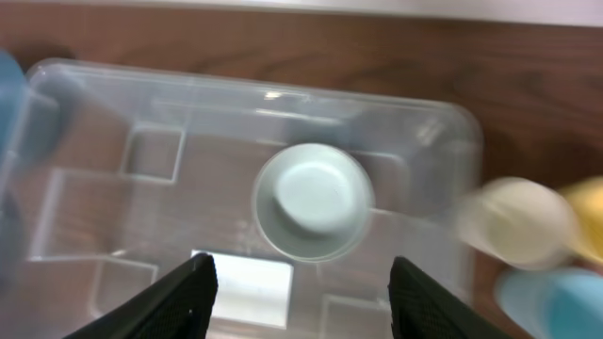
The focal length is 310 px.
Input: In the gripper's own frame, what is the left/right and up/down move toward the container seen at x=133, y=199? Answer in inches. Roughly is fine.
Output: 8 inches left; 5 inches down
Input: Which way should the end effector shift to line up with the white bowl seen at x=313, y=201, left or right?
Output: right
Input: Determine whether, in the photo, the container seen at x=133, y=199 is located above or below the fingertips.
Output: above
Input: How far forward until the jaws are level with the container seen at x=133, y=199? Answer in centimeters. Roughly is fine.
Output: 26 centimeters
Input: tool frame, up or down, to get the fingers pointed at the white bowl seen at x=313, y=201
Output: down
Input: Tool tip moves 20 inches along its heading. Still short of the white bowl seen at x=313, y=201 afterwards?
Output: no
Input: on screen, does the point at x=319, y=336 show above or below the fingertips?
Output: below
